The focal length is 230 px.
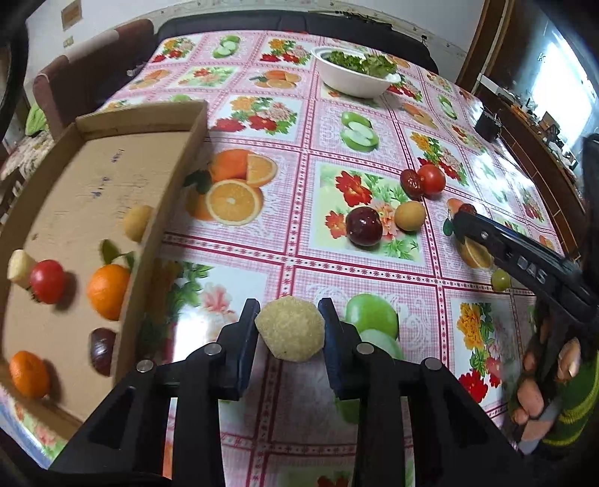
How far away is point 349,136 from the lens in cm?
23.7

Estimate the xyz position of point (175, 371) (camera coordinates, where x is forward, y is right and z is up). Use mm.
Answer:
(70, -42, -47)

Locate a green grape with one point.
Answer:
(501, 279)

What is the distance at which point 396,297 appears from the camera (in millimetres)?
148

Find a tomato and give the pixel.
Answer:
(46, 281)

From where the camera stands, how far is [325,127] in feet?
0.788

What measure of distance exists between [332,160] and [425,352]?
0.612ft

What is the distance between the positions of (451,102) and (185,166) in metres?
0.584

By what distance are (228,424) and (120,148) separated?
276mm

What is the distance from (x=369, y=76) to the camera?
0.238m

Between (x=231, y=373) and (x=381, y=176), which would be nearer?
(x=231, y=373)

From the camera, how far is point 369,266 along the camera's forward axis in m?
0.159

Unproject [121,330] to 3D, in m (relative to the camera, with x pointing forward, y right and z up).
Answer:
(0.084, -0.080, -0.041)

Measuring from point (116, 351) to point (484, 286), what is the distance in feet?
0.923

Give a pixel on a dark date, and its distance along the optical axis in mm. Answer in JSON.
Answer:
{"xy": [102, 350], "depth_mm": 85}

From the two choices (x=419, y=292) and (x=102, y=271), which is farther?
(x=419, y=292)

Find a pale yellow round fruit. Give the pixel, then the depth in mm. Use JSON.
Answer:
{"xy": [290, 330], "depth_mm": 93}

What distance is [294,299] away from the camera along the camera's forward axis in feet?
0.339

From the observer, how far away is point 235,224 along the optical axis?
164 mm

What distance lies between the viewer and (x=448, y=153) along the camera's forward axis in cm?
25.8

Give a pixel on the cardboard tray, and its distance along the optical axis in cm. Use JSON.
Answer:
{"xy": [164, 202], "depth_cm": 13.3}

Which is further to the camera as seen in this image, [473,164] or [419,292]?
[473,164]
